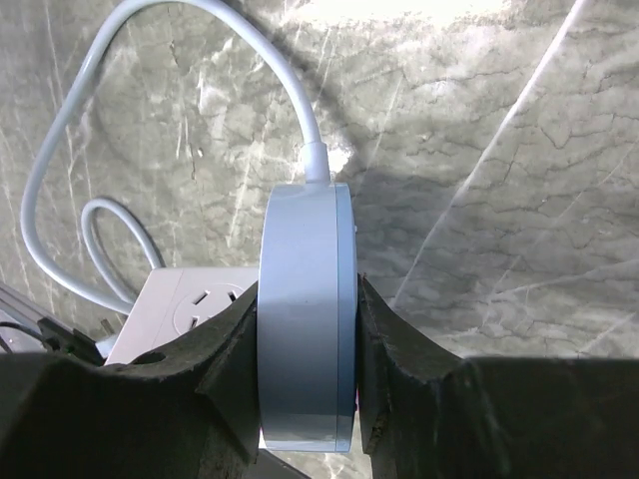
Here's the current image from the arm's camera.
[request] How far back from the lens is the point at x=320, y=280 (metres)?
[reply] Around 0.11 metres.
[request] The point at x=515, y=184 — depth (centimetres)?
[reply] Around 14 centimetres.
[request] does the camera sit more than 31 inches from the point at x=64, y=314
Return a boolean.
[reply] False
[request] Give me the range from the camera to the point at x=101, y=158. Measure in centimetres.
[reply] Around 29 centimetres.
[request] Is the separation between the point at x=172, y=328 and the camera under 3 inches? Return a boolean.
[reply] False
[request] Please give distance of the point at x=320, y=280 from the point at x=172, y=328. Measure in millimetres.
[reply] Around 72 millimetres.
